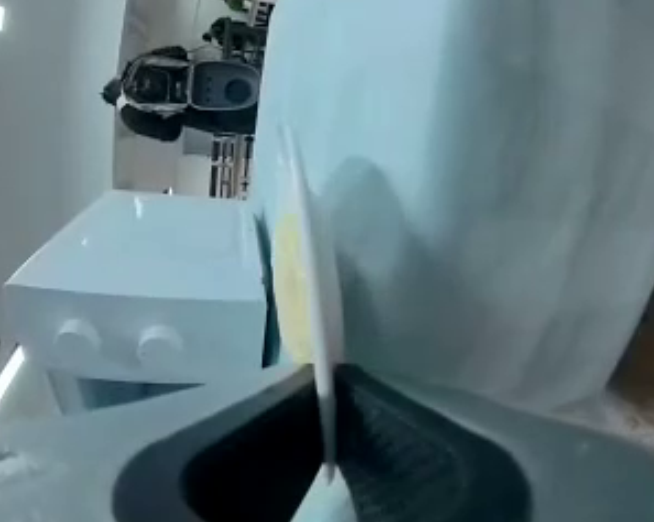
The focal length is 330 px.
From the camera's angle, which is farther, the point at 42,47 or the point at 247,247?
the point at 42,47

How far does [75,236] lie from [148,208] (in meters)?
0.13

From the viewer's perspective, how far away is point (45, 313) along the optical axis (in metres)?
0.25

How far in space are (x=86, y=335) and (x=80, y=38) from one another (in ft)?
13.54

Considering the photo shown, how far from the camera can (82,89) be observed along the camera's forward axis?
2815mm

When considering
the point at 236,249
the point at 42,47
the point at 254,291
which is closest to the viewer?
the point at 254,291

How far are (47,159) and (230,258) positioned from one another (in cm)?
414.0

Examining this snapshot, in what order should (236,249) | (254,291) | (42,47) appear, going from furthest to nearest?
(42,47)
(236,249)
(254,291)

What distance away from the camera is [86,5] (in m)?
2.44

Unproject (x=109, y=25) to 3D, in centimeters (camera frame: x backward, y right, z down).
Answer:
(-261.7, -238.4, -241.3)

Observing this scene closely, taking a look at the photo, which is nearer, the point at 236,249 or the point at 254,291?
the point at 254,291

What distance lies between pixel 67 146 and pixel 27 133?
508 mm

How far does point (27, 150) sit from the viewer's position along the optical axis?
112.05 inches

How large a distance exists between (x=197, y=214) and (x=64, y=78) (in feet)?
12.89

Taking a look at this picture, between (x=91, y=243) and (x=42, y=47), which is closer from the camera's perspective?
(x=91, y=243)

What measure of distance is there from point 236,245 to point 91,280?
16.5cm

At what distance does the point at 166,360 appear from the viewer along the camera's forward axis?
28.3 cm

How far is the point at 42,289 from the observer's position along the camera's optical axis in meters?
0.24

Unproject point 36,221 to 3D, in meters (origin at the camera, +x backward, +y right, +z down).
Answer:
(-3.174, -3.404, -0.329)

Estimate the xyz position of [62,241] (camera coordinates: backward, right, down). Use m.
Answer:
(-0.312, -0.289, -0.011)

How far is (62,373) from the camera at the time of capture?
0.32m

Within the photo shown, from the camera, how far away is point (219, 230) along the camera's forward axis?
42.1 centimetres

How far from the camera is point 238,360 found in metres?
0.32
